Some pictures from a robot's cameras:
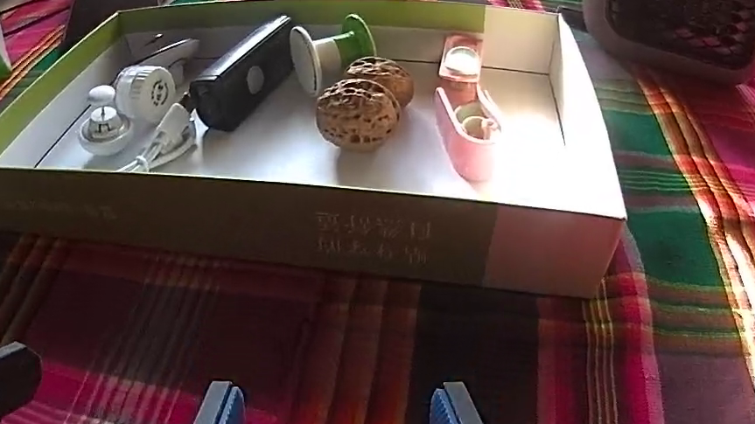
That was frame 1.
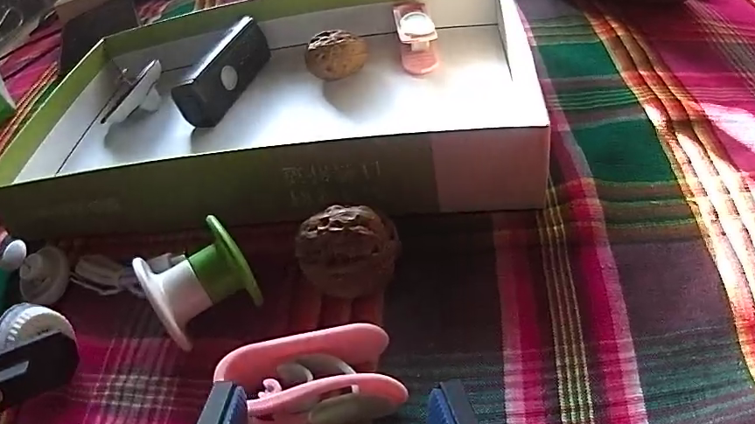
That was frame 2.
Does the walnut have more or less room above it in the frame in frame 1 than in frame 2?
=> less
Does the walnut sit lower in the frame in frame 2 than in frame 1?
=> yes
